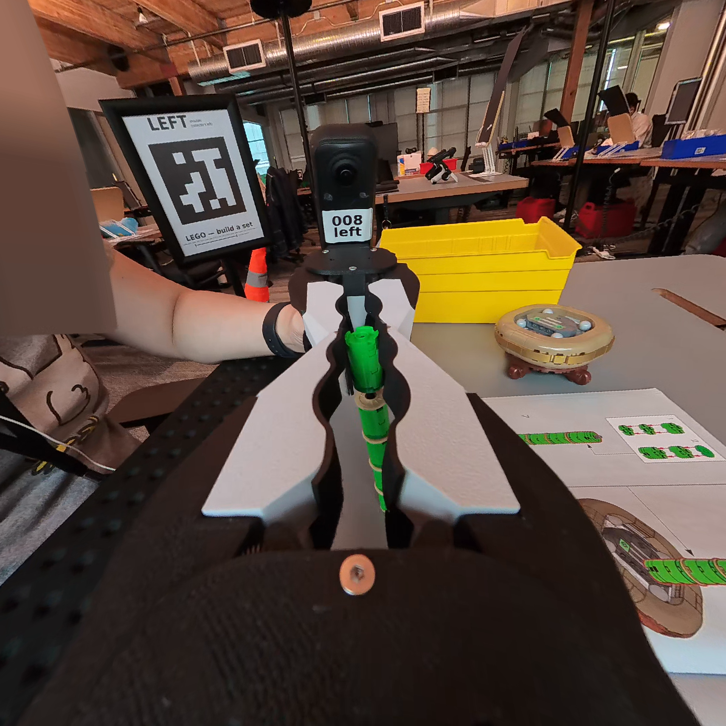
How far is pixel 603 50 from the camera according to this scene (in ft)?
6.935

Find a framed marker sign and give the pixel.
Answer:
[188, 180]

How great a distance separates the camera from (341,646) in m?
0.043

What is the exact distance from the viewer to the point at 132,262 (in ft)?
1.258

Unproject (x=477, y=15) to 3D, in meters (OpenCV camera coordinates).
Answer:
(1.687, -5.122, 4.492)

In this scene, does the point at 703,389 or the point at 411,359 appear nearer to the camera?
the point at 411,359

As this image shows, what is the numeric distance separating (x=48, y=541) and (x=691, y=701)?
356 millimetres

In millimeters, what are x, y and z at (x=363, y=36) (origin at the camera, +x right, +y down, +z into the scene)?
(15, -5138, 4788)

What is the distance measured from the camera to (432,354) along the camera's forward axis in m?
0.385

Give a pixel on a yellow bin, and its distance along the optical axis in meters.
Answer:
[479, 275], 0.392 meters

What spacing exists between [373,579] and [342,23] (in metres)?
7.352

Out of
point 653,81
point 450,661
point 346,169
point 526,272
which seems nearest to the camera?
point 450,661

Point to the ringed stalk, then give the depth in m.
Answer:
(375, 432), 0.159 m

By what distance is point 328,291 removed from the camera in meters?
0.204

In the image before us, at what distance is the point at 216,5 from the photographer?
4.594m

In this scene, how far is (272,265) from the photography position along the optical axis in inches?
149.46

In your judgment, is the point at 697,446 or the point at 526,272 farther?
the point at 526,272

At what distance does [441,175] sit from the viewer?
169.1 cm

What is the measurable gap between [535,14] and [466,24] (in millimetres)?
1029

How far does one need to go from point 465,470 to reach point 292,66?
3.070 m
